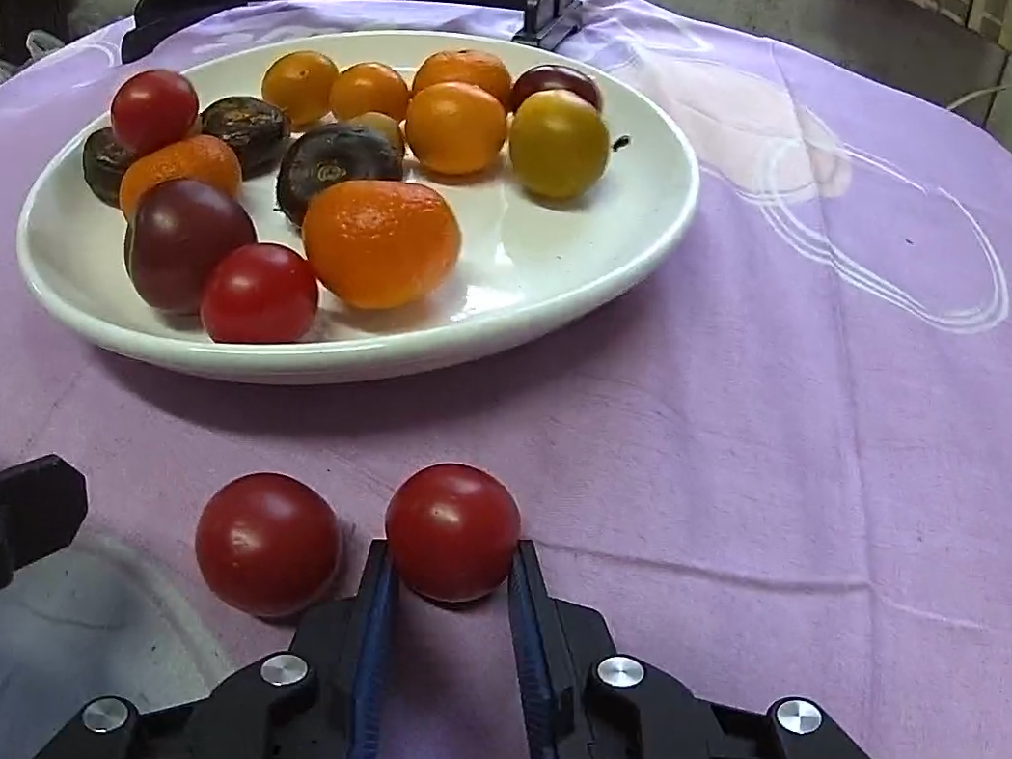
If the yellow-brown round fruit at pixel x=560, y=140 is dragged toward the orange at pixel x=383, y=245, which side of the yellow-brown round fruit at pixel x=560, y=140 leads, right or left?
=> left
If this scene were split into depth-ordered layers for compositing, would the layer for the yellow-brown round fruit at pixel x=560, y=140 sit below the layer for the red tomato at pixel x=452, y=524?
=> yes
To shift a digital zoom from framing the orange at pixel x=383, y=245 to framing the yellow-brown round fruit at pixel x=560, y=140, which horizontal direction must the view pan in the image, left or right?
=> right
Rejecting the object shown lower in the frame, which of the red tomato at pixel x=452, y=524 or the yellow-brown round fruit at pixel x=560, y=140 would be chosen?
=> the yellow-brown round fruit
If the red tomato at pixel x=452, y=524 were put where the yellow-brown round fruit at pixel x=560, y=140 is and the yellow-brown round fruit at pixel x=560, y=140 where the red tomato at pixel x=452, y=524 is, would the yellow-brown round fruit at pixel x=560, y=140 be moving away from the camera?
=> no
